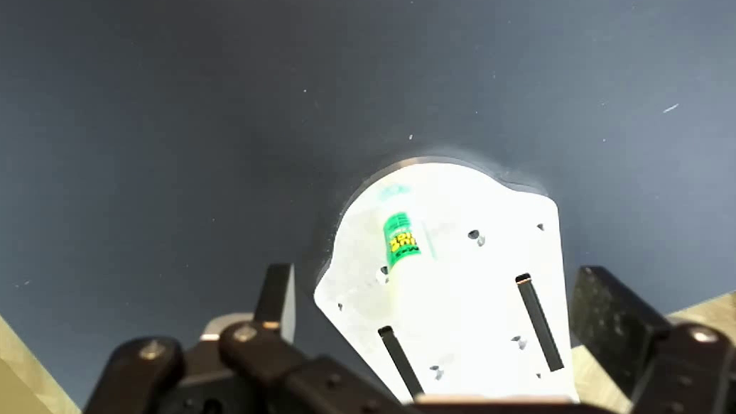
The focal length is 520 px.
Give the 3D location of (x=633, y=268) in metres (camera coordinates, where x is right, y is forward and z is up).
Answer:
(0.207, 0.420, -0.048)

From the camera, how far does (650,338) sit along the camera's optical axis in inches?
4.98

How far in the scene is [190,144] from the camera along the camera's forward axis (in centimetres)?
37.0

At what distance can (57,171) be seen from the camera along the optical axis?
37.3cm

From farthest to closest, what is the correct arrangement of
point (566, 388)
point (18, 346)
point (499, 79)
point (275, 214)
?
point (18, 346)
point (566, 388)
point (275, 214)
point (499, 79)

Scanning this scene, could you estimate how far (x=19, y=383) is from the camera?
140.4 centimetres

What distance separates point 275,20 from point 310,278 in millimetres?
192

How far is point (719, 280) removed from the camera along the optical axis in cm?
42.7

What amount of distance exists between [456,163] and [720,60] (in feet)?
0.601

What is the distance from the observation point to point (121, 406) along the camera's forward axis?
0.087m

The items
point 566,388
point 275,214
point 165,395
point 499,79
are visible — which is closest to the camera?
point 165,395

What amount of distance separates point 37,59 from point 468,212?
31.5cm

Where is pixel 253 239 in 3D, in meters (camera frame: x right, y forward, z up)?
(-0.088, 0.398, -0.025)

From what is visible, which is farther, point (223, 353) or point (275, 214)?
point (275, 214)

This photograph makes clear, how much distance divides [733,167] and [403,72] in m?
0.249

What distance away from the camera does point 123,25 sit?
340 millimetres

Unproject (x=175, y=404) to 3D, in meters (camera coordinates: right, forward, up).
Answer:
(-0.040, 0.104, -0.041)

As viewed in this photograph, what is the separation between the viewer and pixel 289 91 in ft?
1.179

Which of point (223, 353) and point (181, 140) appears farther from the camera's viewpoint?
point (181, 140)

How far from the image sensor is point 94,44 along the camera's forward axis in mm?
344

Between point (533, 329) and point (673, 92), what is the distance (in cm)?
19.5

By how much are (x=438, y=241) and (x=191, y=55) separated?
0.707 ft

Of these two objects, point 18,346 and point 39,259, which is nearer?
point 39,259
